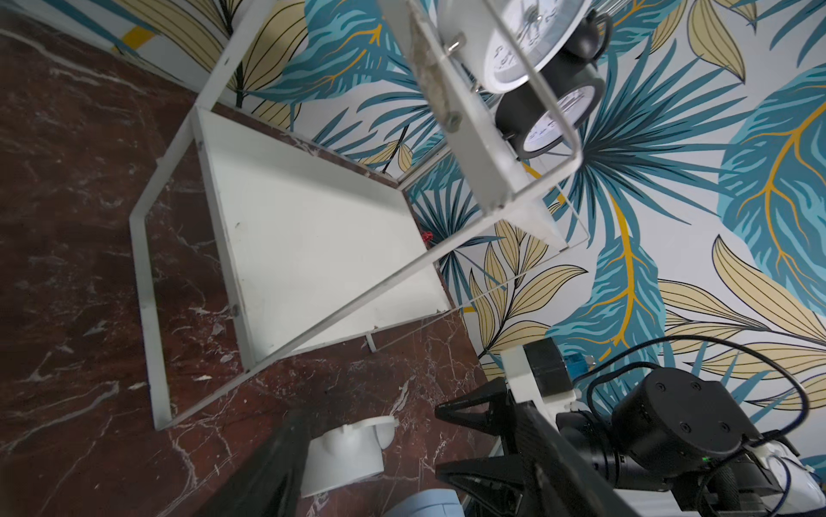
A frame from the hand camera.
- the clock at [543, 22] left/right of gripper: right
- Image vertical correction to aim the gripper at the clock at [543, 22]: up
- distance from camera to the clock at [543, 22]: 176 mm
